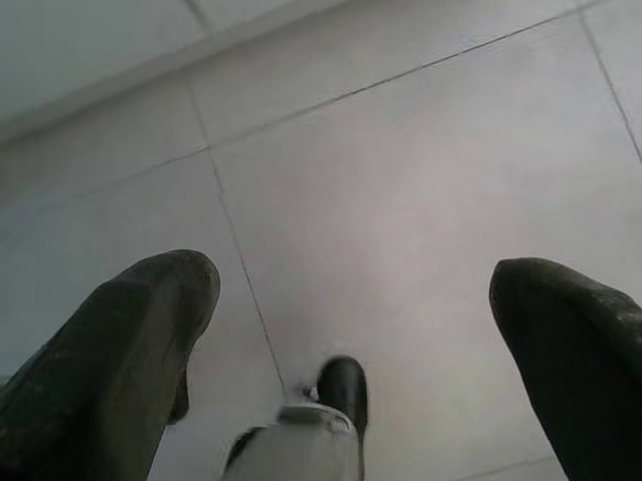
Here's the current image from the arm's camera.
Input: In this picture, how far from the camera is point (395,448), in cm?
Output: 62.8
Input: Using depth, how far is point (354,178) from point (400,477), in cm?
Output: 42.8
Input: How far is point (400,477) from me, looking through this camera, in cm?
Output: 62.8
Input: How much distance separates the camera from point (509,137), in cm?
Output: 62.2
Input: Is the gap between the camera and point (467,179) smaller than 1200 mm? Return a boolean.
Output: True
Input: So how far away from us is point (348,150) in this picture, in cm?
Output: 64.2
